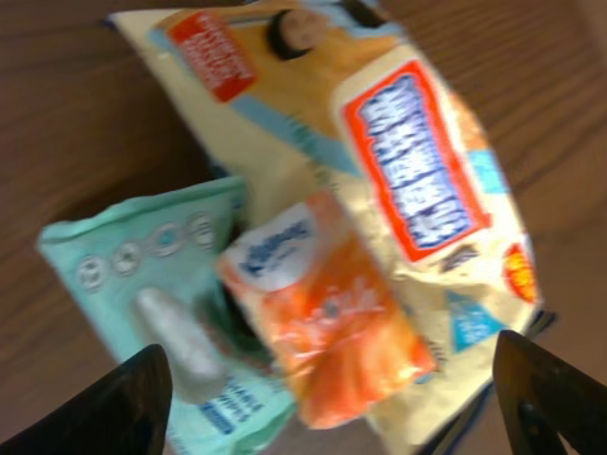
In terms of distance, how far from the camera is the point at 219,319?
15.4 cm

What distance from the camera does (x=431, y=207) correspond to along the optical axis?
0.558 feet

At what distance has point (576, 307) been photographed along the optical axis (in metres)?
0.241

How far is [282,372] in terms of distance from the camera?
0.142 m

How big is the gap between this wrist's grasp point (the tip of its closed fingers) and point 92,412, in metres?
0.048

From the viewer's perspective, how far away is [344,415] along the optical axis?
141mm

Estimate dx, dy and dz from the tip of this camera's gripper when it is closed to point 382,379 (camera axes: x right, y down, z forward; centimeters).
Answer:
(2.2, 1.7, 4.2)

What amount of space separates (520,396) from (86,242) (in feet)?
0.479

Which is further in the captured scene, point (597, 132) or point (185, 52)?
point (597, 132)

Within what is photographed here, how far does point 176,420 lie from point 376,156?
12.2 centimetres

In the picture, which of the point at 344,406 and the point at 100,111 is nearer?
the point at 344,406

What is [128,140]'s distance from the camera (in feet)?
0.610

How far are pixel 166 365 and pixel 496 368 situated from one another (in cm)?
7.0

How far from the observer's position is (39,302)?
17.2cm

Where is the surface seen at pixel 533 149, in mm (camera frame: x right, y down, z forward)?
(141, -48, 244)

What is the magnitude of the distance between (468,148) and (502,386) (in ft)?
0.391

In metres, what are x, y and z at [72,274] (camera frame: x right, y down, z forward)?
(-0.084, 0.017, 0.153)

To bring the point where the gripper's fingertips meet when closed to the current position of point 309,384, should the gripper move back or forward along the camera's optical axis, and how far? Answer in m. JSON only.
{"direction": "forward", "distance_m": 0.046}

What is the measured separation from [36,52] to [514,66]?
25.5 cm

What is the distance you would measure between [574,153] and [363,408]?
219mm

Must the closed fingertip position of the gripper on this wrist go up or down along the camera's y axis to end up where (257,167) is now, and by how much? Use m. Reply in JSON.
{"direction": "up", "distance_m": 0.057}

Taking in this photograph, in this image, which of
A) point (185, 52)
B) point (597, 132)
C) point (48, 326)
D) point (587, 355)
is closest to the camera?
point (185, 52)

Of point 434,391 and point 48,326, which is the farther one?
point 48,326

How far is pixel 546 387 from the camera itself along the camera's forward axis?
0.221 feet

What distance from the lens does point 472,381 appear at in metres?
0.155

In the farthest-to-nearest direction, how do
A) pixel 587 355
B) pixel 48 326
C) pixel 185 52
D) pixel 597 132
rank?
1. pixel 597 132
2. pixel 587 355
3. pixel 48 326
4. pixel 185 52

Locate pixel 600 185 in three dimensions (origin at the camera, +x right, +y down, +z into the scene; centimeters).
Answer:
(19.2, -2.8, 25.5)
